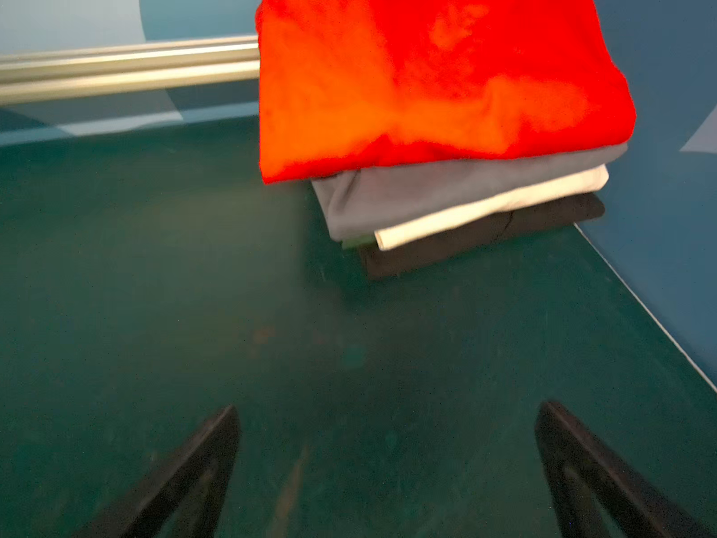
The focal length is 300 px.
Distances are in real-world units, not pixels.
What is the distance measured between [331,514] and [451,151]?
21.8 cm

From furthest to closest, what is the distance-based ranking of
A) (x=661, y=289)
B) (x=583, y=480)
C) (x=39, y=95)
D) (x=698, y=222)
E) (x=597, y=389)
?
(x=39, y=95), (x=661, y=289), (x=698, y=222), (x=597, y=389), (x=583, y=480)

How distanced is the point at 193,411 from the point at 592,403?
0.265m

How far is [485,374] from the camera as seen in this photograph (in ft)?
0.697

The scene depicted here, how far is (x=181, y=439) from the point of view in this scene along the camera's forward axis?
194 millimetres

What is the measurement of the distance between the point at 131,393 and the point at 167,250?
0.115 m

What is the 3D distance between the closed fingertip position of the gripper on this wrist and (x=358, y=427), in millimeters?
110

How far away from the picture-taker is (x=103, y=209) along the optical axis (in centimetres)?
30.2

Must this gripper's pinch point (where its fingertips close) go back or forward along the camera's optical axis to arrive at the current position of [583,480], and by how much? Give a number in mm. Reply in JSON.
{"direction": "back", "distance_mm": 21}

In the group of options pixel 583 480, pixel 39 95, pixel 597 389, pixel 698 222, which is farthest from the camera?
pixel 39 95

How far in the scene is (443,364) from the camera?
0.710 ft

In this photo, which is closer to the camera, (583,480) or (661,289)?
(583,480)

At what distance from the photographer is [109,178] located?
12.86 inches

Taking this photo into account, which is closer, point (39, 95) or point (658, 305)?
point (658, 305)

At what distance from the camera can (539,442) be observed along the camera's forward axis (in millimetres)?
94

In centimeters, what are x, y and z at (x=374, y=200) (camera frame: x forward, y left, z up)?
(20.2, -1.2, 4.4)

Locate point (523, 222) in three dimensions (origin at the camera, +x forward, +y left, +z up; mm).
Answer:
(262, -149, 39)

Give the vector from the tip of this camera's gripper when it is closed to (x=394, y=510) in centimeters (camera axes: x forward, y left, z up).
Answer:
(7.6, -1.6, -7.9)

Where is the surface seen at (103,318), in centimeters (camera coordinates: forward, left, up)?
(23.9, 19.1, -3.4)

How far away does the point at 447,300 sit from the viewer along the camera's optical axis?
245mm

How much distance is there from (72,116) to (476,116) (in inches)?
16.79

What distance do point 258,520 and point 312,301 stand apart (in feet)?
0.422

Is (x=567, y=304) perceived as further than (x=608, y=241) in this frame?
No

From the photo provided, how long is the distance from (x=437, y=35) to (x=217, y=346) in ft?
0.854

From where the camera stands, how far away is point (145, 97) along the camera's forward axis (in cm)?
34.4

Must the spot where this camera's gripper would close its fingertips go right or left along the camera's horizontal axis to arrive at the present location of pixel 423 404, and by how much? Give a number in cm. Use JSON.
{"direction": "right", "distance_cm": 4.0}

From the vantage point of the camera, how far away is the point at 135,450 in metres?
0.191
